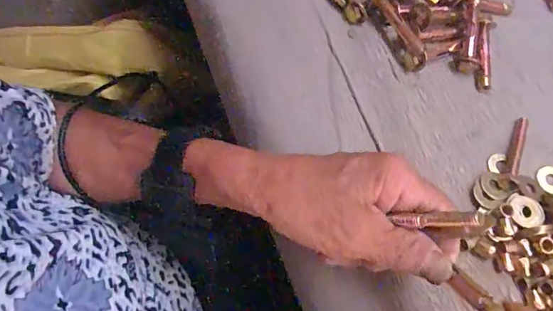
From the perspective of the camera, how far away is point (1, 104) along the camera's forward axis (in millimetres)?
242

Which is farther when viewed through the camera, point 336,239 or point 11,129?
point 11,129

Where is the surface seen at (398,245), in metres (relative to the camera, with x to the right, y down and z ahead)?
(0.062, 0.044, 0.209)

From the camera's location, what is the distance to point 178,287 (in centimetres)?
33.6

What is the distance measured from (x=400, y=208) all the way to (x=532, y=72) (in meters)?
0.209

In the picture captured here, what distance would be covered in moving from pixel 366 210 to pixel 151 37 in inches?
16.04

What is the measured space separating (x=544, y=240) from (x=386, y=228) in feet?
0.392

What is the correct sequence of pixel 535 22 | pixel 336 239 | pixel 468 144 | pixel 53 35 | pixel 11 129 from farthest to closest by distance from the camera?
pixel 53 35 → pixel 535 22 → pixel 468 144 → pixel 11 129 → pixel 336 239

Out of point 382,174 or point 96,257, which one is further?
point 96,257

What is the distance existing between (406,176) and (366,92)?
10.9 centimetres

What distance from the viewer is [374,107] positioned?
11.92 inches

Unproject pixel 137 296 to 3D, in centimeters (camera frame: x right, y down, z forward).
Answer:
(-8.4, 8.5, 26.7)

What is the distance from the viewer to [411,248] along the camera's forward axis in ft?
0.696

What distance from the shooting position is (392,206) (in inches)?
8.49

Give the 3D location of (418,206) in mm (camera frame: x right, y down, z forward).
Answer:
(75, 26, 215)

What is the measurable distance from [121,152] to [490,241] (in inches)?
9.66

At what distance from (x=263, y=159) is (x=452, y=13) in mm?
212

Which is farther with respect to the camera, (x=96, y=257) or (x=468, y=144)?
(x=468, y=144)

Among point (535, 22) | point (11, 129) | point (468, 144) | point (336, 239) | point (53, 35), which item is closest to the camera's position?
point (336, 239)

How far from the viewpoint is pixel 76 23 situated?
501 mm

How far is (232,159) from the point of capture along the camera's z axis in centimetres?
23.9

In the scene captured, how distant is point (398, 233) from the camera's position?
21.0cm
